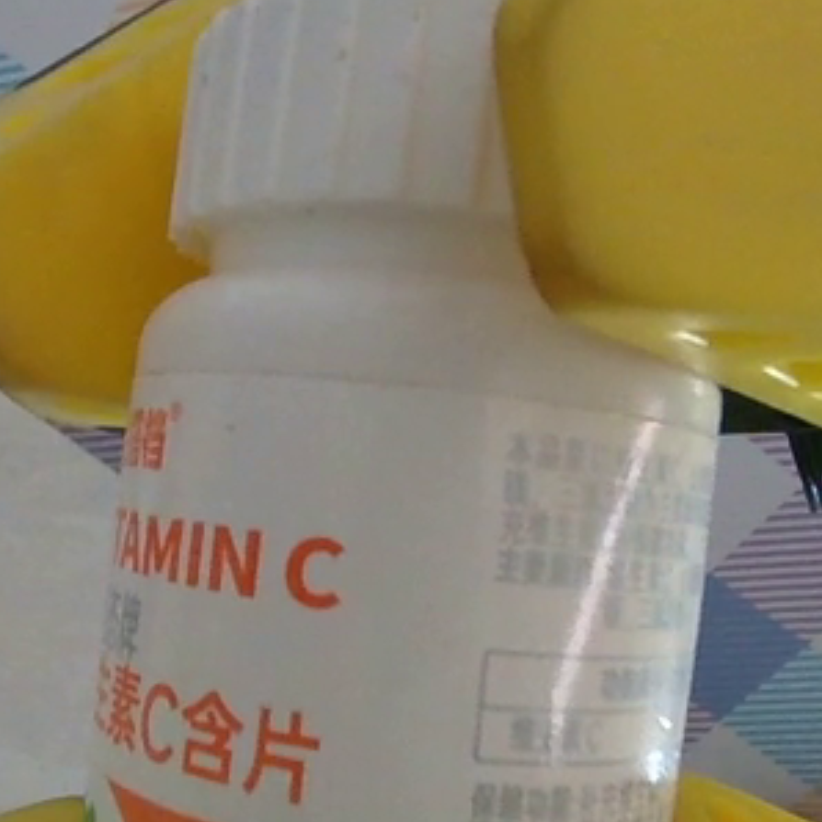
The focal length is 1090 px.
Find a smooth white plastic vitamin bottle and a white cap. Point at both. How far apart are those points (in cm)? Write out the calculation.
Smooth white plastic vitamin bottle: at (409, 533), depth ≈ 6.7 cm
White cap: at (343, 84), depth ≈ 6.8 cm
Gap across the image ≈ 2.9 cm
Depth gap = 6.8 - 6.7 = 0.1 cm
Straight-line distance = sqrt(gap across the image^2 + depth gap^2) = sqrt(2.9^2 + 0.1^2) = 2.9 cm
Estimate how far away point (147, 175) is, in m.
0.08
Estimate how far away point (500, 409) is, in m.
0.07
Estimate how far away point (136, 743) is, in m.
0.07
